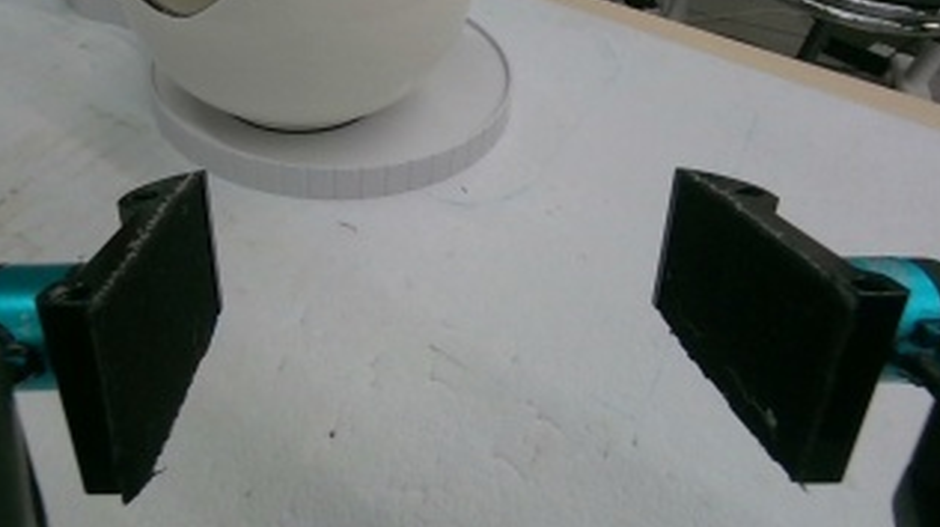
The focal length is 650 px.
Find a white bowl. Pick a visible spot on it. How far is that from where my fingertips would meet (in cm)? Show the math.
Where the fingertips would meet: pixel (437, 284), depth: about 11.2 cm
White bowl: pixel (295, 46), depth: about 20.6 cm
Forward = object depth - fingertip depth = 20.6 - 11.2 = 9.4 cm
Right of the fingertips: about -3.8 cm
Down from the fingertips: about -7.0 cm
Straight-line distance = sqrt(forward^2 + right^2 + down^2) = sqrt(9.4^2 + (-3.8)^2 + (-7.0)^2) = 12.3 cm
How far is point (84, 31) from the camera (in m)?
0.335
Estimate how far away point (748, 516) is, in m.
0.173
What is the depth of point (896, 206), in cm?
27.4
